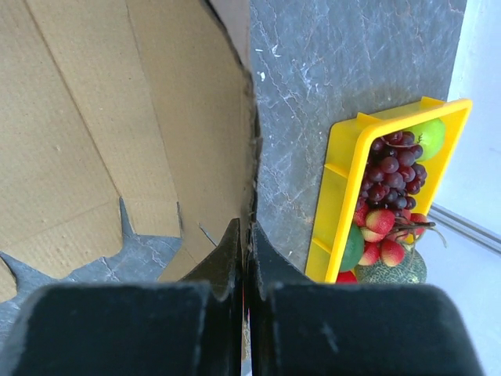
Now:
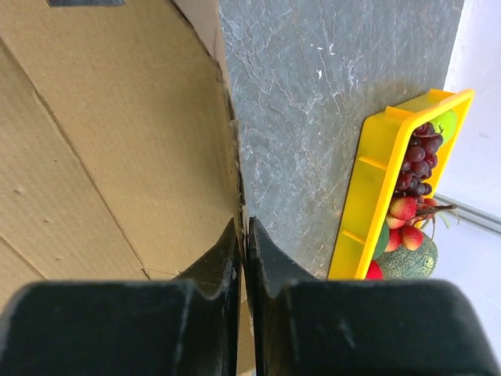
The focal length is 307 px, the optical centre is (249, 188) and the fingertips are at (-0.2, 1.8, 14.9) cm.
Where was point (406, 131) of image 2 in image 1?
[366, 139]
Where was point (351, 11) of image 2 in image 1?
[298, 12]
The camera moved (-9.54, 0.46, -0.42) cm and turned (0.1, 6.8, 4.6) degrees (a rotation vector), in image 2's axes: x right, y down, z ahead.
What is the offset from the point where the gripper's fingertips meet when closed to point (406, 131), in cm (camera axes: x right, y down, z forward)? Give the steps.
Match in image 1: (366, 139)
Lens distortion: small
With the camera's turn undone = (366, 139) rotated by (-0.1, -6.8, -4.6) degrees = (322, 134)
Parallax in x = 322 - 406 = -84 px
Pixels from centre = 322 - 249 = 73 px
Depth = (focal length × move right - pixels from centre × move ahead) / parallax = (307 × (-9.54) - 73 × (-0.42)) / (-84) = (-2928.78 - (-30.66)) / (-84) = -2898.12 / (-84) = 34.5 cm
Right of the camera ≈ 17.9 cm
Down from the camera ≈ -6.5 cm
Offset = (right, down, depth) - fingertips = (17.9, -6.5, 34.5) - (-0.2, 1.8, 14.9) = (18.1, -8.3, 19.6) cm
Between the fingers? no
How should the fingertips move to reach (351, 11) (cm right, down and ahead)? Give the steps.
Match in image 1: (298, 12)
Lens distortion: small
With the camera's turn undone = (298, 12) rotated by (-0.1, -6.8, -4.6) degrees = (247, 12)
Parallax in x = 247 - 351 = -104 px
Pixels from centre = 247 - 249 = -2 px
Depth = (focal length × move right - pixels from centre × move ahead) / parallax = (307 × (-9.54) - (-2) × (-0.42)) / (-104) = (-2928.78 - 0.84) / (-104) = -2929.62 / (-104) = 28.2 cm
Right of the camera ≈ 9.6 cm
Down from the camera ≈ -16.5 cm
Offset = (right, down, depth) - fingertips = (9.6, -16.5, 28.2) - (-0.2, 1.8, 14.9) = (9.8, -18.3, 13.3) cm
Between the fingers? no
